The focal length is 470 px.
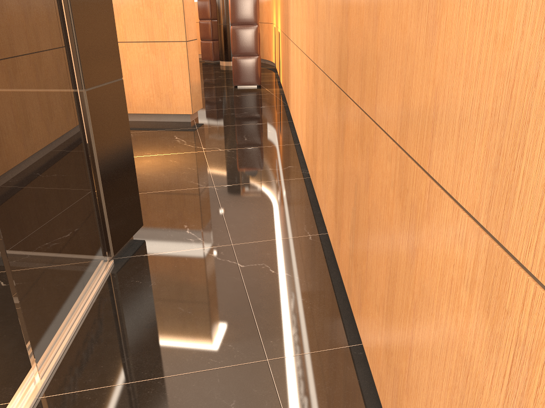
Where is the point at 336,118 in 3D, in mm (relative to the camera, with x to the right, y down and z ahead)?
(300, -402, 2206)

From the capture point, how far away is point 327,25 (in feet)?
7.95

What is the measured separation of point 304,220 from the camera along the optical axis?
9.95 feet

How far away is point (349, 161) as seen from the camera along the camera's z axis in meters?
1.91

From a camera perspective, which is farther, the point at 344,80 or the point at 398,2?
the point at 344,80

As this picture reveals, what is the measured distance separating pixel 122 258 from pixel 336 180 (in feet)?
4.16

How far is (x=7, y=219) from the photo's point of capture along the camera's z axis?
154cm

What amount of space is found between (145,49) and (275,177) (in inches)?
107

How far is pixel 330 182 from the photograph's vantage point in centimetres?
248

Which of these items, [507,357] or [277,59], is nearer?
[507,357]

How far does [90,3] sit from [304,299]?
1709 millimetres

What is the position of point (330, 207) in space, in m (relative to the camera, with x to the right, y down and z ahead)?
(0.31, 0.02, 2.50)

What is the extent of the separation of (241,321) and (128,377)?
20.5 inches

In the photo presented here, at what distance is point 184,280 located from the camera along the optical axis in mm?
2395

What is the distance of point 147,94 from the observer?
5.65 m

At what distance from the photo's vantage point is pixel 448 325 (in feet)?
3.02

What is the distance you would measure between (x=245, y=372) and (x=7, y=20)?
1.49 meters

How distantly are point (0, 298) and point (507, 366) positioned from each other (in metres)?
2.30

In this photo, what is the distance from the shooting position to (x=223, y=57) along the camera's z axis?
1122 cm

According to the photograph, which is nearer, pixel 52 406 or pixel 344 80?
pixel 52 406

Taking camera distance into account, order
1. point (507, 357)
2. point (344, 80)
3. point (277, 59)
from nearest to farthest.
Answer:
point (507, 357), point (344, 80), point (277, 59)

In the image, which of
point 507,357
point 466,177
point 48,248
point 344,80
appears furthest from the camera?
point 344,80

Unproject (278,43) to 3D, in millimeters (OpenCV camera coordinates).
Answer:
(102, -2924, 8602)
